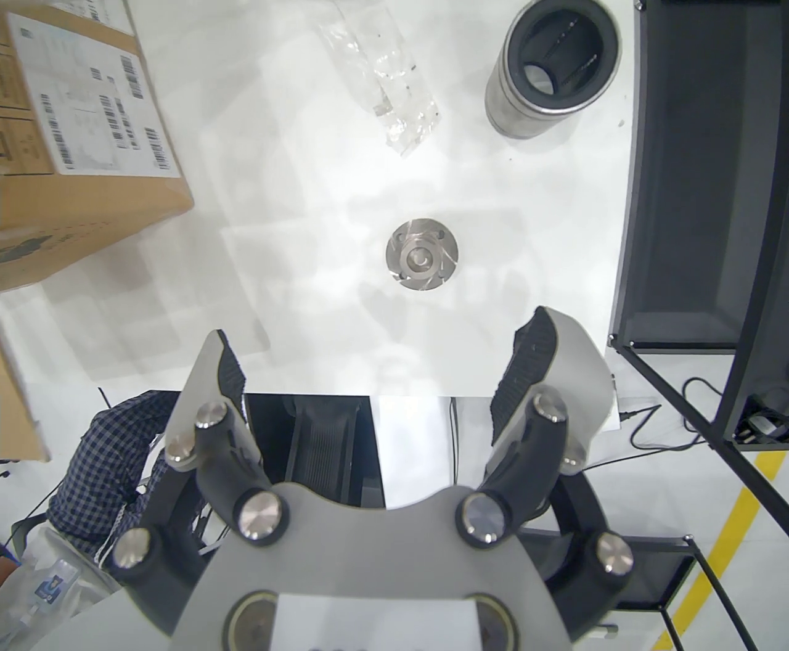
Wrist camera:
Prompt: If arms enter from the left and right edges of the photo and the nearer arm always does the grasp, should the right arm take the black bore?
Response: Yes

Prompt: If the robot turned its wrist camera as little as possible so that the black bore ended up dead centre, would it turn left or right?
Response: Right

